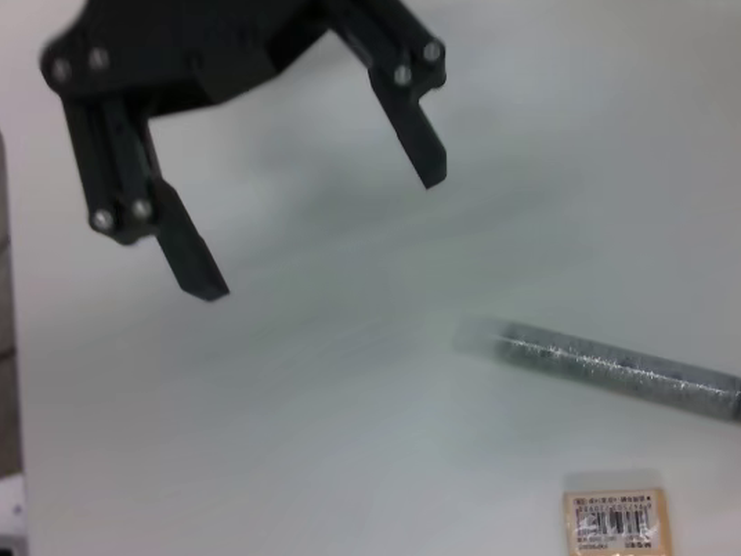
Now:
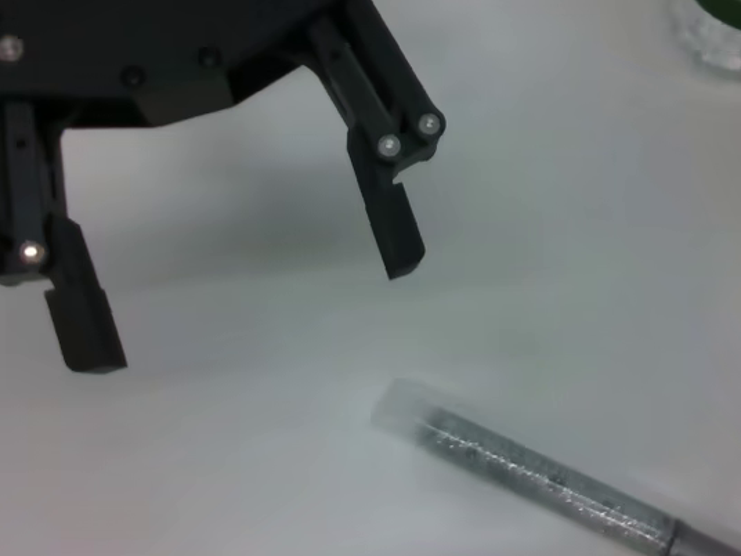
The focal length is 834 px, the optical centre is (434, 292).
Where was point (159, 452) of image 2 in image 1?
[276, 404]
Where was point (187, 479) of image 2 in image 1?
[303, 421]
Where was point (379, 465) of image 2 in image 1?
[466, 382]
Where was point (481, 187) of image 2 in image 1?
[516, 129]
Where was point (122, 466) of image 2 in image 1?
[246, 420]
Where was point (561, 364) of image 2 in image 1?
[615, 267]
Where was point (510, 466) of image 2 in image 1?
[582, 359]
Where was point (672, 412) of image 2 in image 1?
[725, 290]
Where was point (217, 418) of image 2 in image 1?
[319, 367]
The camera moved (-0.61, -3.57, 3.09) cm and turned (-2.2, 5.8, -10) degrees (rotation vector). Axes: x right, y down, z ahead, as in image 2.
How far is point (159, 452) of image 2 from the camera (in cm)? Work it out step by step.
Same point in image 1: (276, 404)
Lens distortion: small
Corrected for the turn = (276, 404) rotated by (2.2, -5.8, 10) degrees = (173, 337)
Shift in y = 337 - 452 = -115 px
Pixels from centre = 337 - 292 = 45 px
Depth = (focal length × move down - pixels from centre × move ahead) / shift = (834 × (-3.57) - 45 × 3.09) / (-115) = (-2977.38 - 139.05) / (-115) = -3116.43 / (-115) = 27.1 cm
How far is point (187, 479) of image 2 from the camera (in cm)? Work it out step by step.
Same point in image 1: (303, 421)
Lens distortion: small
Corrected for the turn = (303, 421) rotated by (2.2, -5.8, 10) degrees = (198, 359)
Shift in y = 359 - 479 = -120 px
Pixels from centre = 359 - 292 = 67 px
Depth = (focal length × move down - pixels from centre × move ahead) / shift = (834 × (-3.57) - 67 × 3.09) / (-120) = (-2977.38 - 207.03) / (-120) = -3184.41 / (-120) = 26.5 cm
